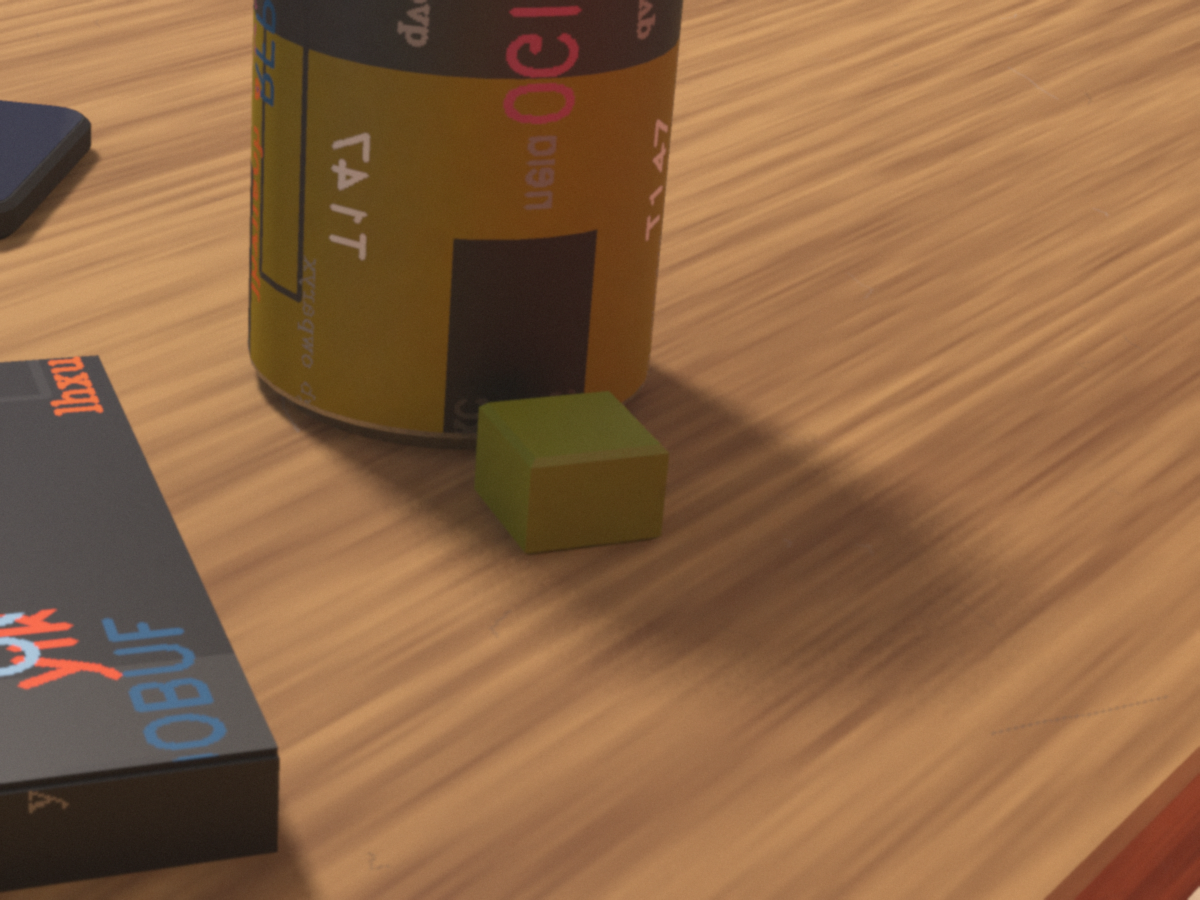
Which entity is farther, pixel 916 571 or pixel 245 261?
pixel 245 261

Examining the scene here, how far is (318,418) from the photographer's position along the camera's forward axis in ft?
1.40

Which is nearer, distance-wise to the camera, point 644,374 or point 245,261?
point 644,374

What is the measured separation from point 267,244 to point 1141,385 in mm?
173

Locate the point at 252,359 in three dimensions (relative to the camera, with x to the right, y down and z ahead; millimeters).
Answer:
(-63, -16, 438)

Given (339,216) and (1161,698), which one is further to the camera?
(339,216)

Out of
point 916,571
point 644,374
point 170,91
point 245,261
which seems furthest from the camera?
point 170,91

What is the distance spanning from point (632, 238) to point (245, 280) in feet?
0.34

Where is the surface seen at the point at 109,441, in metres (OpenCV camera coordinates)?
(-0.077, -0.001, 0.381)

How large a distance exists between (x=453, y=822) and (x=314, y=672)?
0.04 meters

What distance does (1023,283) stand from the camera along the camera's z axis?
1.706 feet

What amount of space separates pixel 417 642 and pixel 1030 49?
39.1cm

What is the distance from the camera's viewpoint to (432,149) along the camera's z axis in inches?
15.58

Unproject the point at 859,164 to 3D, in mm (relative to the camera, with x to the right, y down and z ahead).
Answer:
(62, -69, 586)

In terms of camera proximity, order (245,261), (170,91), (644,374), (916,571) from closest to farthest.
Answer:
1. (916,571)
2. (644,374)
3. (245,261)
4. (170,91)

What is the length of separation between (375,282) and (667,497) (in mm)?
61

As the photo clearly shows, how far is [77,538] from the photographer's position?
1.151 feet

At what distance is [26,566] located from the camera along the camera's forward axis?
1.123 feet

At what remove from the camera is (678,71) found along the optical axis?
0.65 m

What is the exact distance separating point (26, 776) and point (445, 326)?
136mm

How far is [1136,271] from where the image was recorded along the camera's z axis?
1.746 feet

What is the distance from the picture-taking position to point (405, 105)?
0.39 metres

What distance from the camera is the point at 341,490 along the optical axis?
15.97 inches
